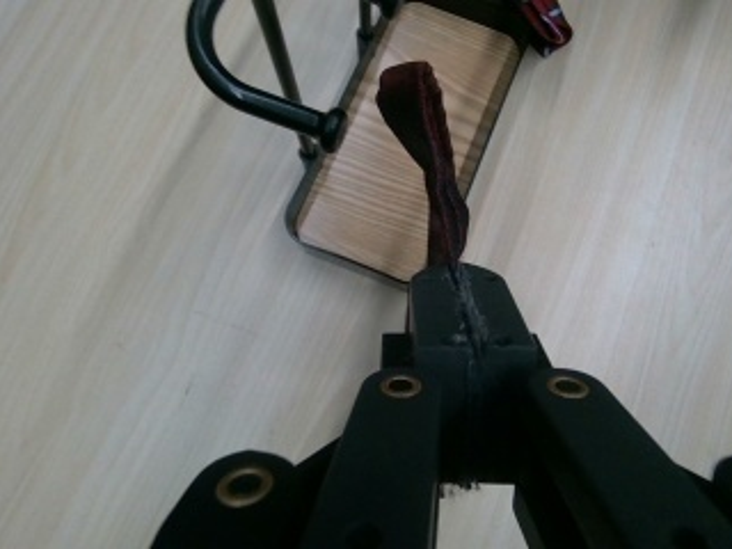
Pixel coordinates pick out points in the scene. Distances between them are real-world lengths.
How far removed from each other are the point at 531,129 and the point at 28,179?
13.54 inches

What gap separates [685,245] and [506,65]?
0.17m

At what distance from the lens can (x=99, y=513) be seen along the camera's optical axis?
30.4cm

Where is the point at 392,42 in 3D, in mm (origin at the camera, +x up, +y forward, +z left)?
(162, 343, -19)

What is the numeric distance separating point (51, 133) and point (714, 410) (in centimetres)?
47.4

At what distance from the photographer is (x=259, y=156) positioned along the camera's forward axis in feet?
1.13

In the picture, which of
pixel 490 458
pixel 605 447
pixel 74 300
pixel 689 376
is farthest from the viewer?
pixel 74 300

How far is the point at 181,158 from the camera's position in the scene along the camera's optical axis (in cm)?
34.7

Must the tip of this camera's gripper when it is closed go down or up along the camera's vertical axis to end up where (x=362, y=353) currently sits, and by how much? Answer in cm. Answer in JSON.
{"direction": "down", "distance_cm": 4.3}

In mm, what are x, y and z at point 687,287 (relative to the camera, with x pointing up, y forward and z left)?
(-8, 306, -211)

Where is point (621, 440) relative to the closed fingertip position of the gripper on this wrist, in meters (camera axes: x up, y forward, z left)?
(-0.014, -0.052, -0.011)

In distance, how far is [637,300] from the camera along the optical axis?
1.007 ft

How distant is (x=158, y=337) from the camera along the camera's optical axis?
0.32 m

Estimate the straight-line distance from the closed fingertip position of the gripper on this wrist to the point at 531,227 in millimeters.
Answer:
232

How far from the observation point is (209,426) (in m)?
0.31

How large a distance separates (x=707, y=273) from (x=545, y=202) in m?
0.12

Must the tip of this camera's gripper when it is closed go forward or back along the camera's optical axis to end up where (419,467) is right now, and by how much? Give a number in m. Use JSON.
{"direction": "back", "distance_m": 0.055}

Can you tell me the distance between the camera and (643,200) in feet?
1.05

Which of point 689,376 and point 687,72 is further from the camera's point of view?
point 687,72

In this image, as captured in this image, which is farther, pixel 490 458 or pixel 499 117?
pixel 499 117

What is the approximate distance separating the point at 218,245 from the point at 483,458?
0.918 feet

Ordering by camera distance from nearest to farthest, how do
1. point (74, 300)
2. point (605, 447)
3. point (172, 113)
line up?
1. point (605, 447)
2. point (74, 300)
3. point (172, 113)

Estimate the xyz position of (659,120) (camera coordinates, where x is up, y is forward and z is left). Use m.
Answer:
(0.109, 0.332, -0.208)

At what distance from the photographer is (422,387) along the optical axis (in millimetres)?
72

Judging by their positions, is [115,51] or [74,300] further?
[115,51]

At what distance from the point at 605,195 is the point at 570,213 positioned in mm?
28

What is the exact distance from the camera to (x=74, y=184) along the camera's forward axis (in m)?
0.35
